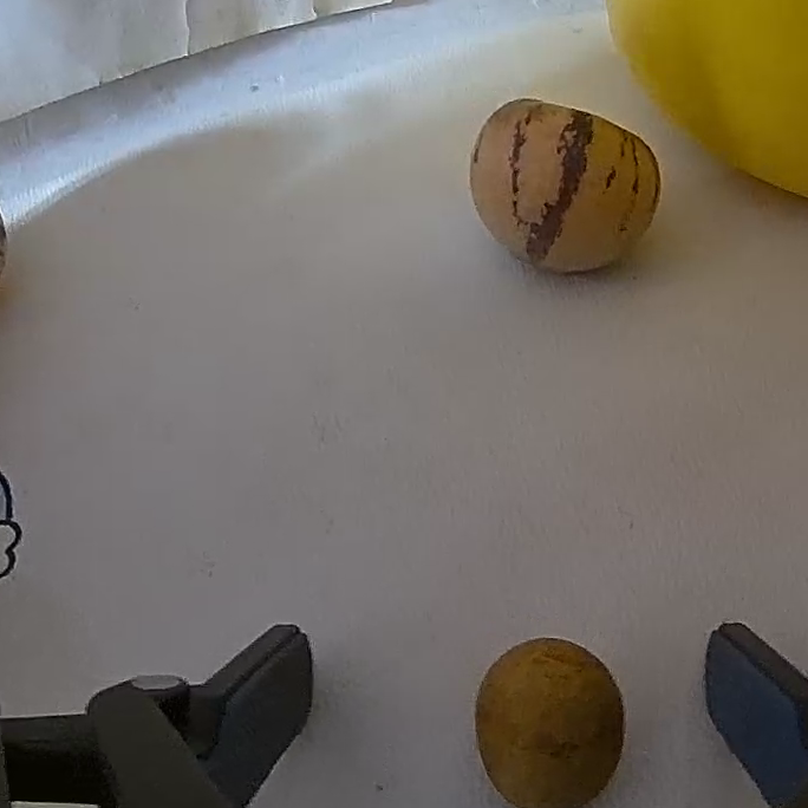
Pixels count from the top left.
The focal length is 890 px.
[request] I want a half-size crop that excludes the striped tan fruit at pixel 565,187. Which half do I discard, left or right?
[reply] right
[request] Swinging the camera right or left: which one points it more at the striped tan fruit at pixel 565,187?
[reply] right
